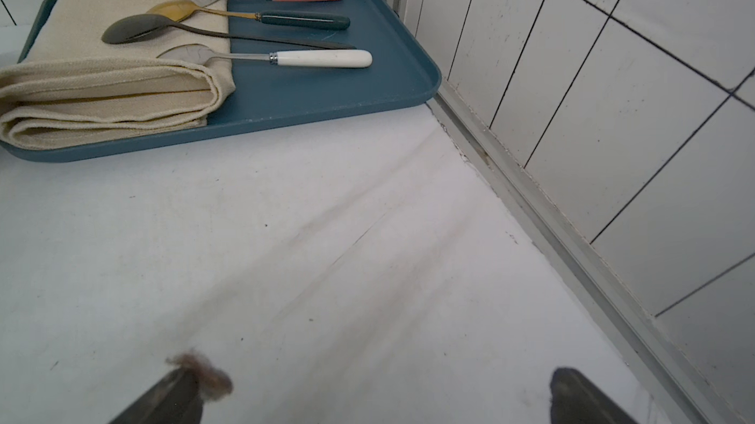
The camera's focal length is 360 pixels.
Q: Break down the path from the hand to the dark blue tray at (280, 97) into its three gripper-frame parts. (in centimeters)
A: Left: 8.2 cm, up: 1.5 cm, forward: 22.5 cm
